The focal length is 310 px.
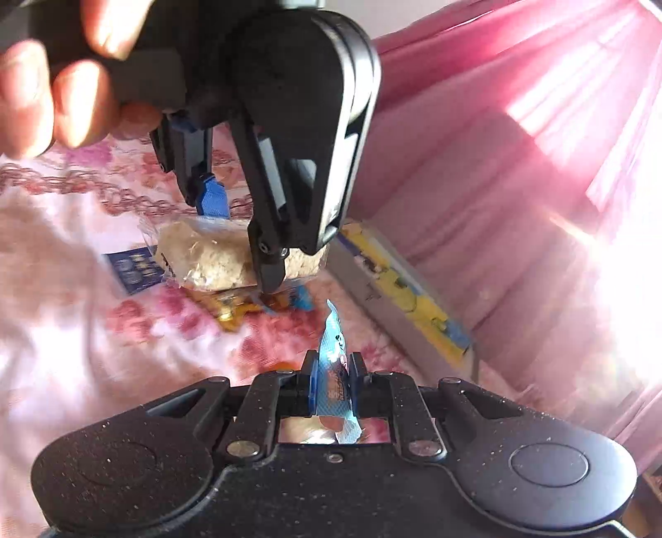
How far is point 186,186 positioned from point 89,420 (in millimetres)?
135

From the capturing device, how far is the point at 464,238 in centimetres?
69.9

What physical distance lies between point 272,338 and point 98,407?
0.192m

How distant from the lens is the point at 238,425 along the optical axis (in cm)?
6.5

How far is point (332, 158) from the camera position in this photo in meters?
0.082

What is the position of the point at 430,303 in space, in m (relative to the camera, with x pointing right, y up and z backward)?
(0.189, -0.035, -0.590)

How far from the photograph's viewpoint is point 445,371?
353 mm

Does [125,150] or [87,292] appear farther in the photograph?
[125,150]

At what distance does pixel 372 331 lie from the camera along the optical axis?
38.0 cm

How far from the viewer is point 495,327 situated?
2.281 ft

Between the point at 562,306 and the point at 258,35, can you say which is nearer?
the point at 258,35

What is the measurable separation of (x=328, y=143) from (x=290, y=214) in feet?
0.119

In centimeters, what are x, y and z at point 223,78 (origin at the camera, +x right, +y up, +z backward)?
(-3.5, 6.5, -7.7)

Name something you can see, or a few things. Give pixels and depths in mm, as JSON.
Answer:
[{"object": "small blue candy packet", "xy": [336, 352], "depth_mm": 134}]

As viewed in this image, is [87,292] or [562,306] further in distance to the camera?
[562,306]

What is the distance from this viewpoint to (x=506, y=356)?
66.8cm

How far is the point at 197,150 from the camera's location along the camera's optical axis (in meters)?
0.126

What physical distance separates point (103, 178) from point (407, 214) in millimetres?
687
